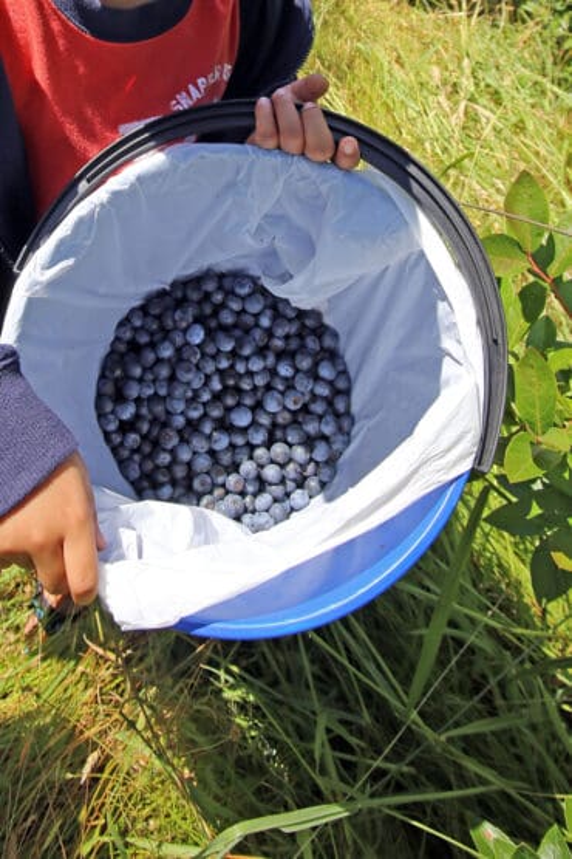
Question: Do you know how wide the pile of blueberry is? (Unit: cm) A rough figure will do. Number only.
Answer: 18

Question: I'd like to know the width of the blue bucket. (Unit: cm) A rough figure will do. Number only.
Answer: 29

Question: As seen in the photo, which lies farther from the camera: the blue bucket or the pile of blueberry?
Answer: pile of blueberry

